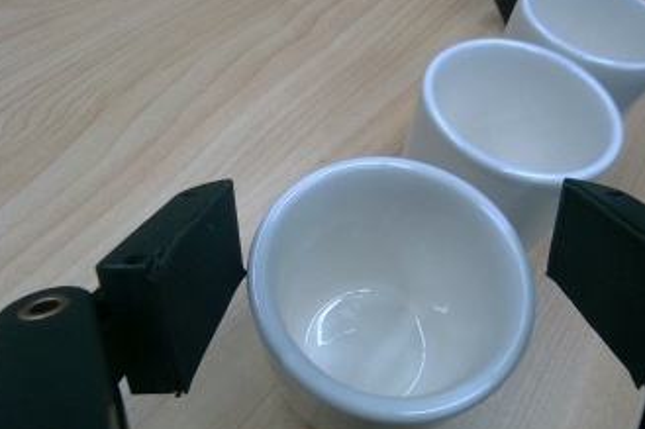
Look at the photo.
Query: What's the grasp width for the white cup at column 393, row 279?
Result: The width of the white cup at column 393, row 279 is 59 millimetres.
